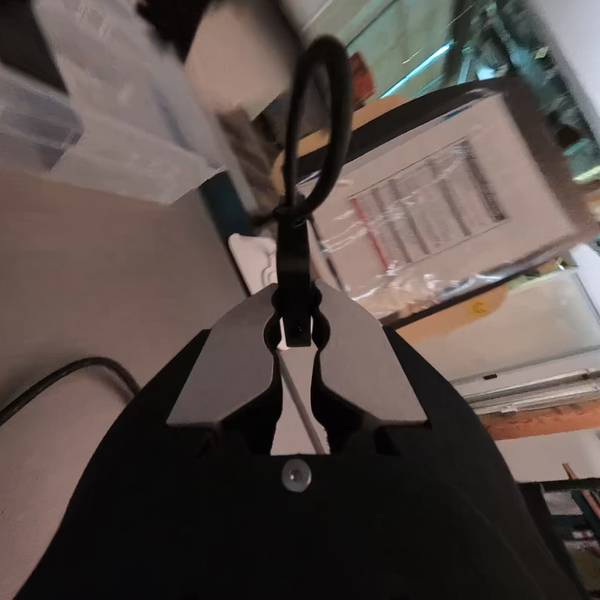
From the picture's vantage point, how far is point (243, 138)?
9.247ft

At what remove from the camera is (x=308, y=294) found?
0.359ft

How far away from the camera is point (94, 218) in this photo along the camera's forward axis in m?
0.259

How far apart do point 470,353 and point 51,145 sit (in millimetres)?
4276

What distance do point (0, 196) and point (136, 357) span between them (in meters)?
0.168

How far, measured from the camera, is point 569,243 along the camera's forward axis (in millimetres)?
318

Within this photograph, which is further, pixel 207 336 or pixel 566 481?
pixel 566 481

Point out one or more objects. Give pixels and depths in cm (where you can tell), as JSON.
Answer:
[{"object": "black switch", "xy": [293, 259], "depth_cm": 10.3}, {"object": "black cable", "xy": [80, 364]}, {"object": "laminated sheet", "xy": [438, 201], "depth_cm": 34.6}]

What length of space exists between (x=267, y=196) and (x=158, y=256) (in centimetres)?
244.4

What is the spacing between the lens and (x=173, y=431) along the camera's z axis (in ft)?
0.203

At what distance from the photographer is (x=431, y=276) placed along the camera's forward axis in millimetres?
349

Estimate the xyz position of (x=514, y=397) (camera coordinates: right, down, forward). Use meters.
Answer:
(3.153, 1.429, 3.695)

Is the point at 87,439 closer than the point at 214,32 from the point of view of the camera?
Yes

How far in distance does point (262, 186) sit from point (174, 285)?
262.3 centimetres

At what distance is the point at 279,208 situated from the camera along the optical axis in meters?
0.113

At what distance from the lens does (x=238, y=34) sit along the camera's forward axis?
1.796 m

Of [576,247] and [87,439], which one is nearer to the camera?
[87,439]

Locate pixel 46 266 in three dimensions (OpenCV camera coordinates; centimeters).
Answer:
(-21.1, -2.8, 21.0)
